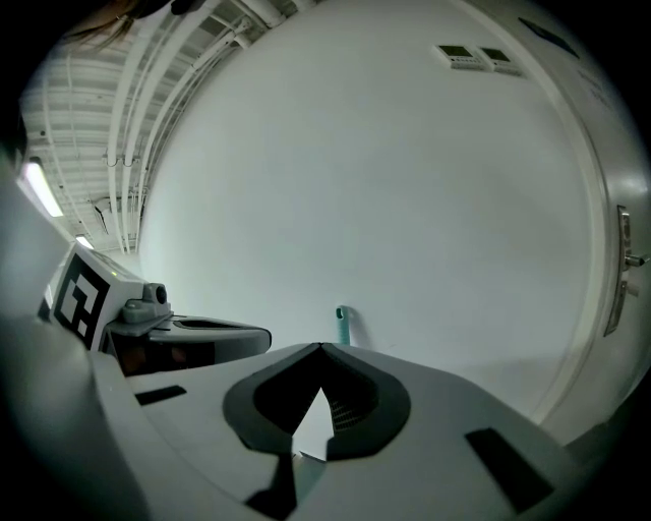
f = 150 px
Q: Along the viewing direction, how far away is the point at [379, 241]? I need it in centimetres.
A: I'd estimate 24.3 centimetres.
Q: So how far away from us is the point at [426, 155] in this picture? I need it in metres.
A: It's roughly 0.187 metres from the lens.
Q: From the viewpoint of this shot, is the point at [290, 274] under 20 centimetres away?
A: nope
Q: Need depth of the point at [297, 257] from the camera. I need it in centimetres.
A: 31.5 centimetres, roughly.
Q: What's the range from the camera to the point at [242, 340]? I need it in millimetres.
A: The point at [242, 340] sits about 110 millimetres away.
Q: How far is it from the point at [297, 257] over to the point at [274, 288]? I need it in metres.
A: It comes to 0.105 metres.
